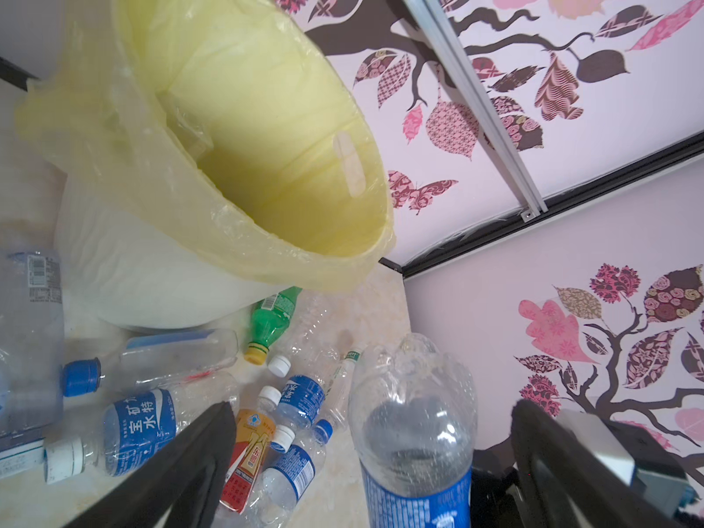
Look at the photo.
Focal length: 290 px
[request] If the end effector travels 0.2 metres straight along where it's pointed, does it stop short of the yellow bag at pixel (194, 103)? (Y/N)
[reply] Y
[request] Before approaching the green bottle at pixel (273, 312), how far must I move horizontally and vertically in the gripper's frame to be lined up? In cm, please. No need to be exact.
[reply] left: 15 centimetres; down: 19 centimetres
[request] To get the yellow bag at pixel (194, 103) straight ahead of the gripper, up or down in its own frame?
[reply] up
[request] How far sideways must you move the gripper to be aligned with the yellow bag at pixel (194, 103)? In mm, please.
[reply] left: 204 millimetres
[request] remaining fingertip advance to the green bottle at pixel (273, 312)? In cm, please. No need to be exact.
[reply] about 31 centimetres
